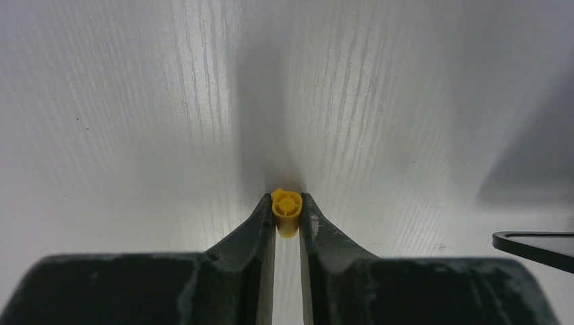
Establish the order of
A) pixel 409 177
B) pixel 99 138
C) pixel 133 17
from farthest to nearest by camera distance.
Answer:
pixel 409 177 > pixel 99 138 > pixel 133 17

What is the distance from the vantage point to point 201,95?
0.120 metres

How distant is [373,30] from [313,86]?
1.22 inches

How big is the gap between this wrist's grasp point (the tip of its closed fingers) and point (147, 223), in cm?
7.6

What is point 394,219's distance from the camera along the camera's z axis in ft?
0.537

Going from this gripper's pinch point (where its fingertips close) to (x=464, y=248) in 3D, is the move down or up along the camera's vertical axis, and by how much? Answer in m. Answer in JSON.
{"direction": "down", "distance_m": 0.034}

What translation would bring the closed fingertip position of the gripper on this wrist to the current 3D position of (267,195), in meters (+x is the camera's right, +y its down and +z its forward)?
(-0.010, -0.004, -0.011)

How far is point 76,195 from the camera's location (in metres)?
0.142

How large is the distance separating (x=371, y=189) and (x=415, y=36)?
0.074 meters

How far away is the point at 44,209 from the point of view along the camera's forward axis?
0.475ft

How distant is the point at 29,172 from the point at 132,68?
0.245 feet

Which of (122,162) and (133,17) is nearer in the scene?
(133,17)

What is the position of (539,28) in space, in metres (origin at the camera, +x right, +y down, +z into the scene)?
(0.097, -0.053, 0.114)

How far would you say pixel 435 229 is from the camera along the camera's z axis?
17.0cm

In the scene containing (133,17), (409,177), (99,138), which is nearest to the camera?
(133,17)

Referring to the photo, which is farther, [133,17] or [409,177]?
[409,177]

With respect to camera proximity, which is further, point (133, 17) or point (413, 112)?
point (413, 112)

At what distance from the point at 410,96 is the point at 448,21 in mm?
31

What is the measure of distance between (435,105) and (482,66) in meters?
0.023

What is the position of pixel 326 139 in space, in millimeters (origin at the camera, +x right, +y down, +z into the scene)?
(16, -11, 134)

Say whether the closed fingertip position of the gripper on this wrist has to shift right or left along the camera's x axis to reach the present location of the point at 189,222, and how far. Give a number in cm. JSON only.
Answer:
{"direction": "left", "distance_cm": 5.2}

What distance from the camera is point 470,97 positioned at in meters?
0.128

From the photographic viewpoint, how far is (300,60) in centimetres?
11.5

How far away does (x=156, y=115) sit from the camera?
0.123m

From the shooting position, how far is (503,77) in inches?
4.87

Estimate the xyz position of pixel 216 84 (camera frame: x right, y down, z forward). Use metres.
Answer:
(-0.031, -0.032, 0.118)

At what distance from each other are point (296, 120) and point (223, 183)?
49mm
